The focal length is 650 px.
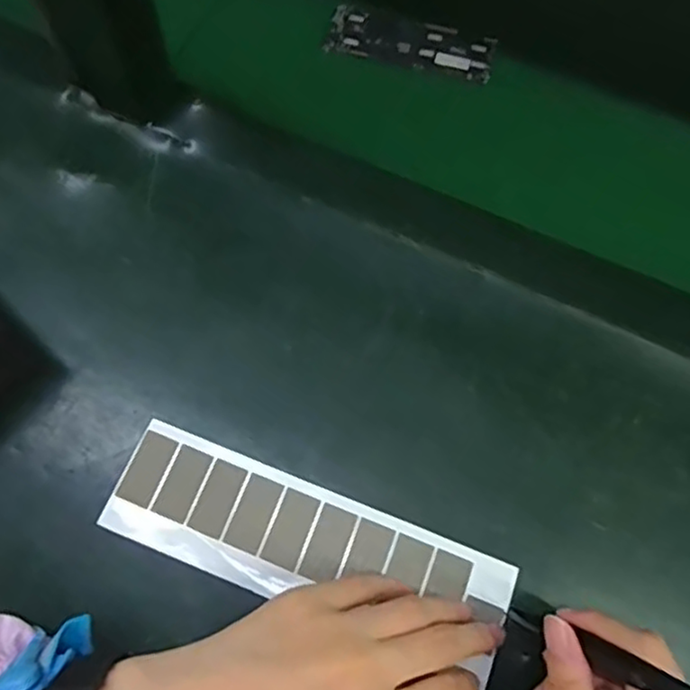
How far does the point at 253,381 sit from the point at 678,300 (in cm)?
26.1

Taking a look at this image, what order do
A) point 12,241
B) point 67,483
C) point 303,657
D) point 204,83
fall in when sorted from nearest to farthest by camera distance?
point 303,657
point 67,483
point 12,241
point 204,83

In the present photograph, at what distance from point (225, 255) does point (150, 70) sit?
0.452 feet

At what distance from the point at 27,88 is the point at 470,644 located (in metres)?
0.444

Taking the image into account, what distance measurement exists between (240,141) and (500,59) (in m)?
0.199

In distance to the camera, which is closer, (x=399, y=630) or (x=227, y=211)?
(x=399, y=630)

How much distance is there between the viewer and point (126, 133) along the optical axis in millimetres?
437

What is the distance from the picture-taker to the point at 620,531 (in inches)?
14.45

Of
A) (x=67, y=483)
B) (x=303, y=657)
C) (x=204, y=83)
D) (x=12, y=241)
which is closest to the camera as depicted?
(x=303, y=657)

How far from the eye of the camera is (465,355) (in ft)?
1.288

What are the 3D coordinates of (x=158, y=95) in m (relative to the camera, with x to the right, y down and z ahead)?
(-0.128, -0.170, 0.440)

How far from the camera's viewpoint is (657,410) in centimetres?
38.1

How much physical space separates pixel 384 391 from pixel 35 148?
0.937 ft

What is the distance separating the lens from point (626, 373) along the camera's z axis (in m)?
0.388

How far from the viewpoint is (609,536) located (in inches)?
14.42

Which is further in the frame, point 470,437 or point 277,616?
point 470,437

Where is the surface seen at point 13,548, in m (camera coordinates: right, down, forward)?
(-0.178, 0.109, 0.350)

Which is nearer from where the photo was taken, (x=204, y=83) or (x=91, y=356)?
(x=91, y=356)

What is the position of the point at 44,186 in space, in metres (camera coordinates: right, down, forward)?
(-0.199, -0.105, 0.425)

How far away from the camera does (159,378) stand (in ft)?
1.272

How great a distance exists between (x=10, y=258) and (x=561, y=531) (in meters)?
0.366

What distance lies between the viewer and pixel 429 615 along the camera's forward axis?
314 millimetres

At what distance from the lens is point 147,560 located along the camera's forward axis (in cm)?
35.9
